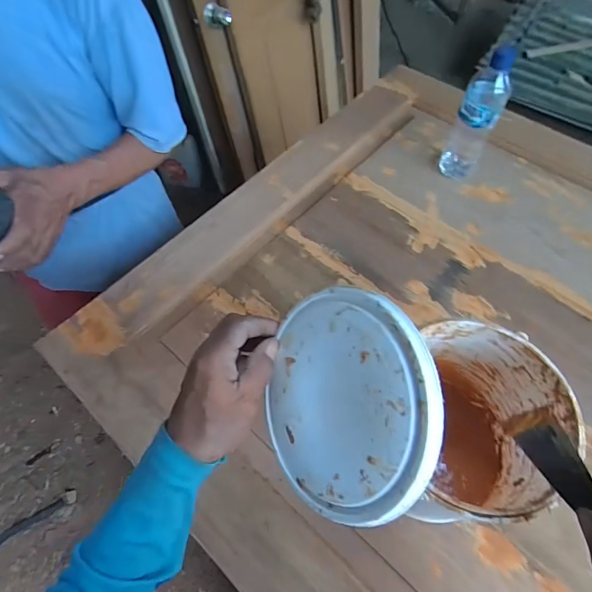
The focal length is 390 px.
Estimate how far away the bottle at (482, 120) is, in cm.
69.1
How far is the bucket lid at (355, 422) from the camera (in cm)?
30.1
